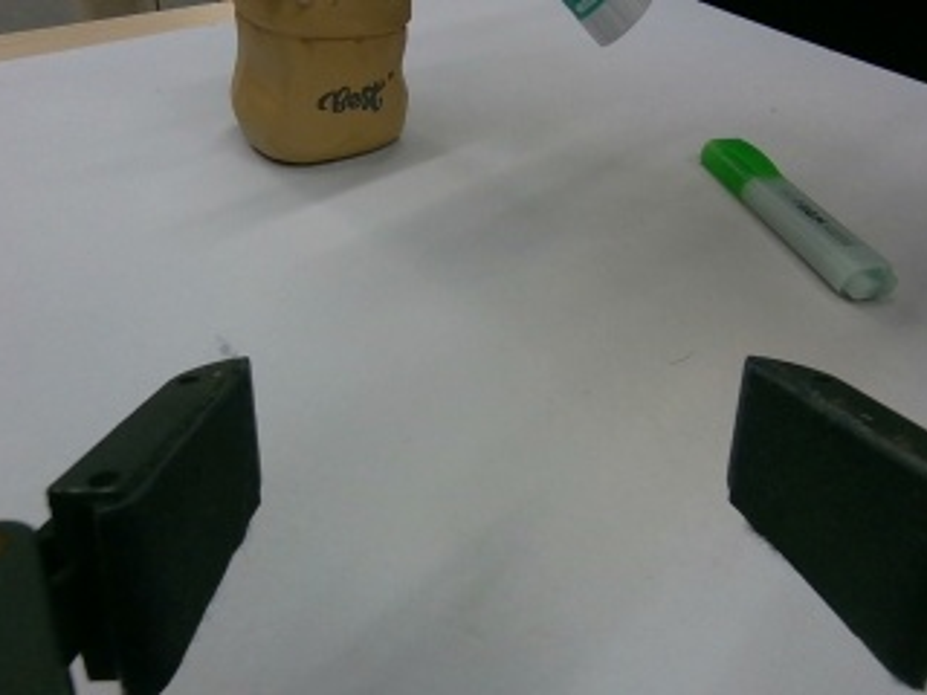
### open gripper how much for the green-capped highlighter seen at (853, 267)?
about 2.2 cm

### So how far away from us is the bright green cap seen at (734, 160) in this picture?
about 32.1 cm

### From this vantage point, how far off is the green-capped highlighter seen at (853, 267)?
about 26.2 cm

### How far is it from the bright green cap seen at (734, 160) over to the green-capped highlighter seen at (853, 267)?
about 8.9 cm

